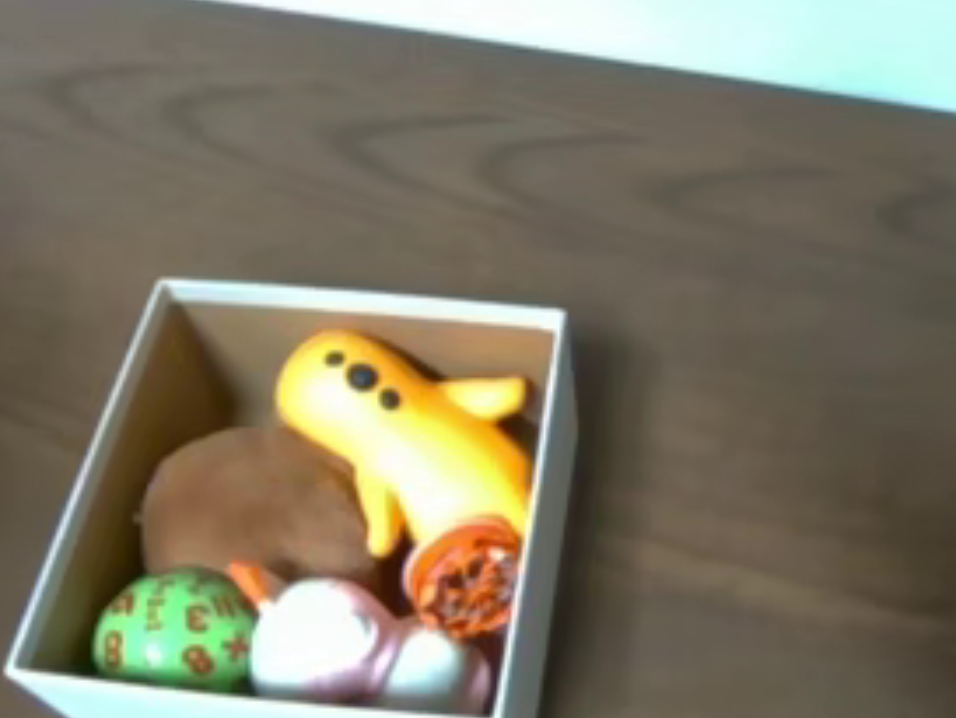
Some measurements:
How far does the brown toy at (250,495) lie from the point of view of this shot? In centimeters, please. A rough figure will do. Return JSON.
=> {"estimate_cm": 47}
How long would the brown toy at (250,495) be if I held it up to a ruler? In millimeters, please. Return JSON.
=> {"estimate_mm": 87}
